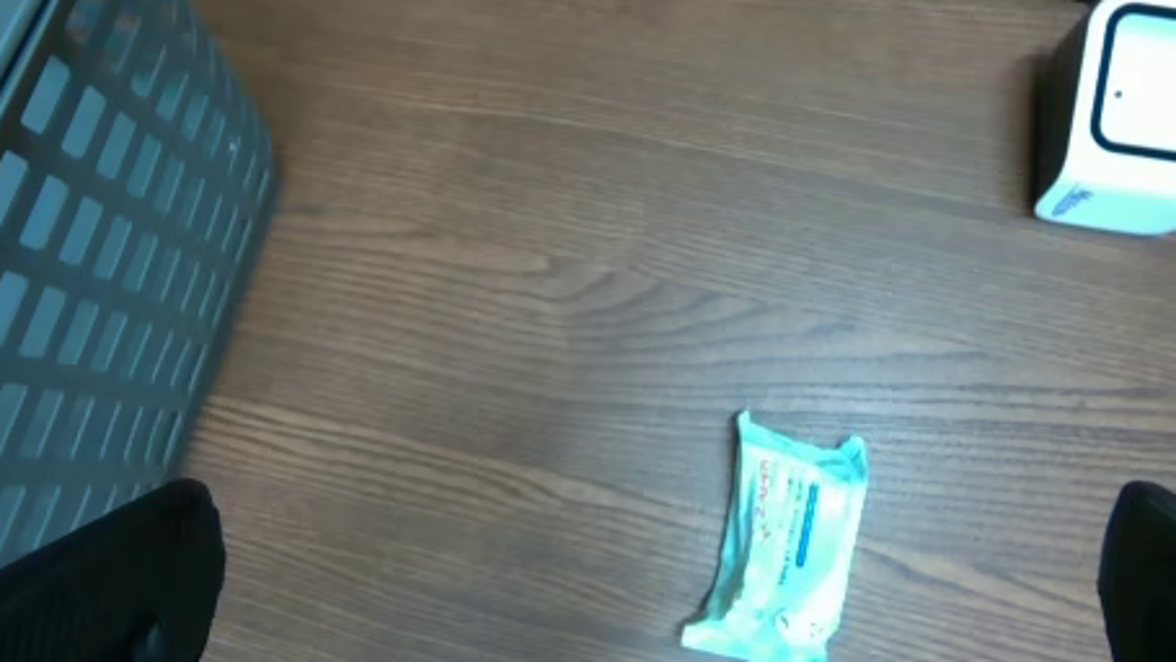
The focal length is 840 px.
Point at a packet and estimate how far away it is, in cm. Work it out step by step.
Pixel: (766, 621)
Endpoints: (728, 531), (849, 561)
Span in the image = √((849 − 728)² + (561 − 531)²) = 125 px
Real span ≈ 6.5 cm
Depth = focal length × real span ÷ span in the image = 840 × 6.5 ÷ 125 = 43.7 cm
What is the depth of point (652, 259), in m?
0.516
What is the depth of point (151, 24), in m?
0.342
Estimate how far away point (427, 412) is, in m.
0.488
